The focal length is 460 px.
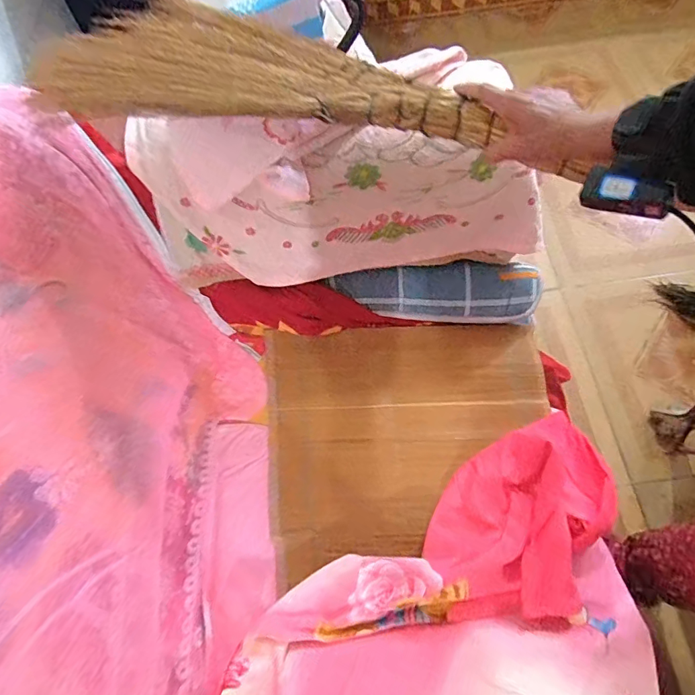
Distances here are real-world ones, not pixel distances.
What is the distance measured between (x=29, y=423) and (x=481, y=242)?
631 mm

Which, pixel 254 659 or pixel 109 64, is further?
pixel 254 659

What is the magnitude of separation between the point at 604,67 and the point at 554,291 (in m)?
0.882

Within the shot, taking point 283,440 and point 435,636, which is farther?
point 283,440

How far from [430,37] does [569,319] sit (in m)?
1.198

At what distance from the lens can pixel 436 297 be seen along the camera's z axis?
782 millimetres

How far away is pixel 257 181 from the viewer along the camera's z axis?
62.6cm

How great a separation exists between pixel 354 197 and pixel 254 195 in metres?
0.140

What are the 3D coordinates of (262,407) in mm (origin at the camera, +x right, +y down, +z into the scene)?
(-146, 103, 818)

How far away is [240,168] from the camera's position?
615 millimetres

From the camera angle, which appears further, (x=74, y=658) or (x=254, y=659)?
(x=254, y=659)

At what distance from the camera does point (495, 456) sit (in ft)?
2.318

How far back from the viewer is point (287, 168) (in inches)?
23.83

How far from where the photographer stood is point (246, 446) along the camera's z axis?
792 millimetres

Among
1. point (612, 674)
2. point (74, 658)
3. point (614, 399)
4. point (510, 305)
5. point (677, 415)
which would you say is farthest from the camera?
point (614, 399)

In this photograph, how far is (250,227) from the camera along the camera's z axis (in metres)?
0.664

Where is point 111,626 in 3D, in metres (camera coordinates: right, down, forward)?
(-0.262, 0.310, 0.552)

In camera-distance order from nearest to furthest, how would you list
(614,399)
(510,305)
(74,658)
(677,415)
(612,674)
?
(74,658) < (612,674) < (510,305) < (677,415) < (614,399)

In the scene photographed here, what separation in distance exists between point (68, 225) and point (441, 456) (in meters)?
0.626

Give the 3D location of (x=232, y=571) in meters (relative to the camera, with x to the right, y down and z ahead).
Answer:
(-0.170, 0.335, 0.727)

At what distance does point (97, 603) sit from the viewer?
1.780 feet

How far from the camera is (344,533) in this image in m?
0.724

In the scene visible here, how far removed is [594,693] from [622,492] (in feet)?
1.453
